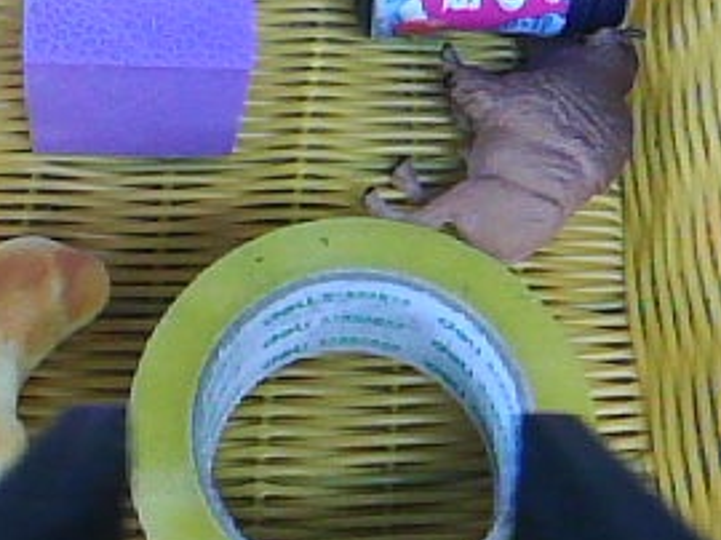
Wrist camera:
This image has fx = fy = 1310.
Quick one: depth of the spot at pixel 503,86? Roughly 38.0 cm from the viewpoint.
Measure the straight-line distance from the spot at pixel 503,86 to the spot at pixel 671,175. That's roughly 5.5 cm.
Give me the range from the camera to the spot at pixel 367,511. Its depth is about 35.6 cm.
I'd like the distance from the camera to the spot at pixel 300,156. 39.4 cm.
Tell me the distance from the camera to the spot at pixel 695,394. Estimated at 35.9 cm.
